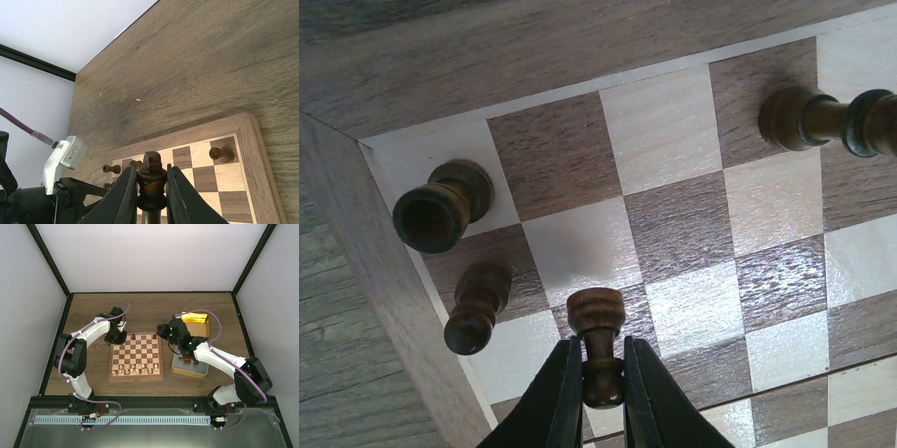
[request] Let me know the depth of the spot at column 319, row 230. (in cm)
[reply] Approx. 12.5cm.
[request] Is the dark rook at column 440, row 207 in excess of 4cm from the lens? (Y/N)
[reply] Y.
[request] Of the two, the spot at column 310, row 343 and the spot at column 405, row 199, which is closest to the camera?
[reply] The spot at column 405, row 199.
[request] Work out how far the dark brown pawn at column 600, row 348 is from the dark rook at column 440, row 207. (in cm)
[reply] Approx. 4.9cm.
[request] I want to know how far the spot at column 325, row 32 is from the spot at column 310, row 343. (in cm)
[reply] Approx. 11.1cm.
